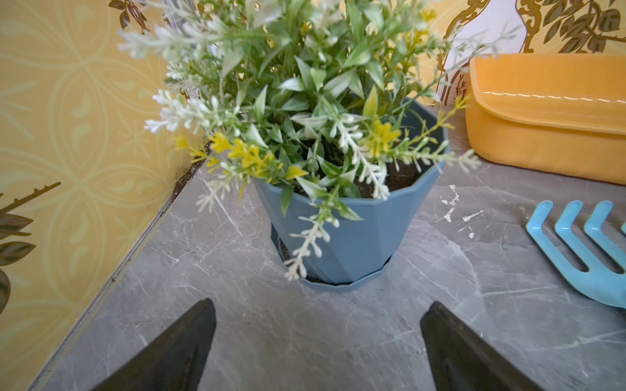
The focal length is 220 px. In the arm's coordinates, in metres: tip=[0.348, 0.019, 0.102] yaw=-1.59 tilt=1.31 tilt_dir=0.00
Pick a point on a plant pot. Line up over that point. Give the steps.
Plant pot: at (349, 233)
Going straight down, the gripper lands at: (326, 369)
Error right in the image ~ 0.019 m
Error up in the image ~ 0.035 m
Image right, in the arm's axes = (cos(yaw), sin(yaw)) = (cos(-1.59), sin(-1.59)) = (-0.019, -1.000)
Image up, in the arm's axes = (-sin(yaw), cos(yaw)) = (1.000, -0.019)
Move = error right * image right + error up * image up = 0.019 * (-0.019, -1.000) + 0.035 * (1.000, -0.019) = (0.035, -0.020) m
Target = tip + move = (0.348, 0.019) + (0.035, -0.020) = (0.383, -0.001) m
Length of the move = sqrt(0.035**2 + (-0.020)**2) = 0.040 m
Lined up before moving (within 0.02 m)? 0.040 >= 0.02, so no
